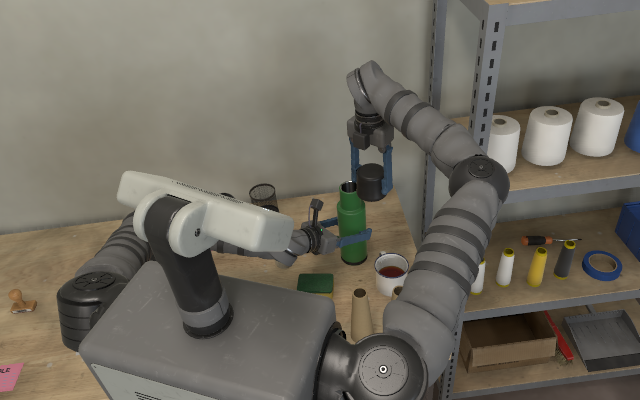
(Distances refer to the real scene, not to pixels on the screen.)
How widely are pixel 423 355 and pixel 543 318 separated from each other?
1.43 metres

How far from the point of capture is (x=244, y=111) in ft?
4.85

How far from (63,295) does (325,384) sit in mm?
433

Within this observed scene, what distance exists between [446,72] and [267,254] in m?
0.75

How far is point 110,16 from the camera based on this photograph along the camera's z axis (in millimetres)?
1278

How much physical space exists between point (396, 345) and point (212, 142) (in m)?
1.04

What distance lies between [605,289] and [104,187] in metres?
1.60

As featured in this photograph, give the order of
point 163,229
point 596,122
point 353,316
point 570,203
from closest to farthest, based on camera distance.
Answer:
point 163,229, point 353,316, point 596,122, point 570,203

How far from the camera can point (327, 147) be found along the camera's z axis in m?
1.58

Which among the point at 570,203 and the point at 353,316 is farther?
the point at 570,203

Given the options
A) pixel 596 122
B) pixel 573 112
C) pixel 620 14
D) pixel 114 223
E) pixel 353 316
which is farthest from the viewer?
pixel 114 223

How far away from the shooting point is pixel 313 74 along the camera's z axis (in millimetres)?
1427

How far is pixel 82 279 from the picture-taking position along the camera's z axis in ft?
2.68

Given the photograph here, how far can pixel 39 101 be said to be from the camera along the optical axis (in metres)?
1.40

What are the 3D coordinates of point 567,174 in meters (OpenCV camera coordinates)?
(0.631, -0.065, 1.289)

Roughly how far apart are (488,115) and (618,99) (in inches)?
27.78

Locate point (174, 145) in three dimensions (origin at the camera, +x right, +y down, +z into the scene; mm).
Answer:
(-440, -165, 1528)

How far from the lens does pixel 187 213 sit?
54.6 cm

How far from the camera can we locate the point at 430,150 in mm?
913

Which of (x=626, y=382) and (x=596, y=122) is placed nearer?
(x=596, y=122)

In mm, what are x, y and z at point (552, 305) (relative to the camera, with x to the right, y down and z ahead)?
(722, 328, 1569)

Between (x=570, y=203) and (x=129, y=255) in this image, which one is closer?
(x=129, y=255)

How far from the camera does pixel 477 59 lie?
1058mm
